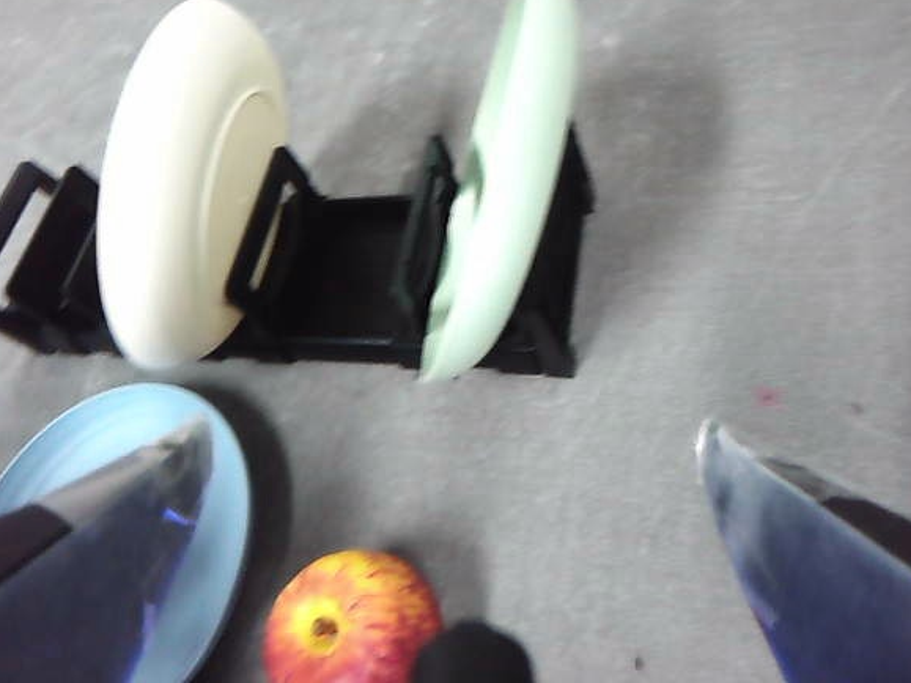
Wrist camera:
Which way, left or right, should you tell someone standing in front of the camera and facing it to turn so the blue plate near (114, 422) is straight ahead? Answer in JSON. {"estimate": "right"}
If the left and right halves of the photo were swapped, would the part of the blue plate near (114, 422) end up in the left half? Answer in JSON. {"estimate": "no"}
In the camera image, with column numbers increasing leftward, does the apple have a smaller or larger column number than the gripper? Answer in JSON. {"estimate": "larger"}
